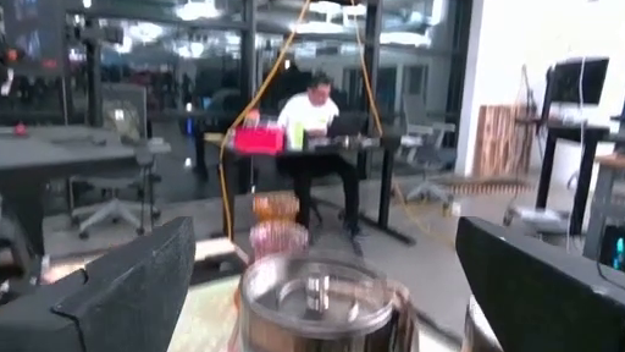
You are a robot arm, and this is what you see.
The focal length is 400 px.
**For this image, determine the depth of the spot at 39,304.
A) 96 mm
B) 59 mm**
B

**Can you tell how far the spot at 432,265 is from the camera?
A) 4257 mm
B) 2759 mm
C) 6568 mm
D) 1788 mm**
B

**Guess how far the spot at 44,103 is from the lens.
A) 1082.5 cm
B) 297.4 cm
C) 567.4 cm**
B

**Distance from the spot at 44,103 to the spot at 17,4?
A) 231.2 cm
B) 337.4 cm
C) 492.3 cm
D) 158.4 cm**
A

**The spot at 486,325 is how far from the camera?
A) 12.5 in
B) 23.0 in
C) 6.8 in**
C

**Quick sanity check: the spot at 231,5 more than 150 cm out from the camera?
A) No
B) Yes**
B

